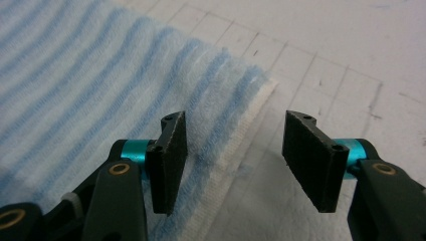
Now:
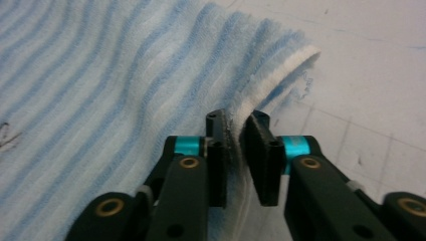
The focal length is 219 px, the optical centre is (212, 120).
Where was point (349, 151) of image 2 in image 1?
[312, 75]
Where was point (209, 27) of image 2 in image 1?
out of view
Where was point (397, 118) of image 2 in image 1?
[353, 55]
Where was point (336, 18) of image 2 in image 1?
out of view
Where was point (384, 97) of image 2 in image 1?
[345, 40]
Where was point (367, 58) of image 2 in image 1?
[334, 12]
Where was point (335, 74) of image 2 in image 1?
[307, 21]
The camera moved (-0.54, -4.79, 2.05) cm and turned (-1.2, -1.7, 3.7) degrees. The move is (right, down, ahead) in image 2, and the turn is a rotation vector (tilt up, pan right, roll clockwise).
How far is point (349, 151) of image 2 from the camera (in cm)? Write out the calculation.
In image 1: (312, 75)
Lens distortion: small
With the camera's turn undone = (312, 75) rotated by (1.2, 1.7, -3.7) degrees = (317, 63)
Shift in y = 63 - 151 = -88 px
Pixels from centre = 63 - 120 = -57 px
Depth = (focal length * move down - pixels from centre * move ahead) / shift = (219 * (-4.79) - (-57) * 2.05) / (-88) = (-1049.01 - (-116.85)) / (-88) = -932.16 / (-88) = 10.6 cm
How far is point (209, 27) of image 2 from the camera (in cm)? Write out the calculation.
In image 1: out of view, so can't triangulate
Depth by eye: about 12.1 cm
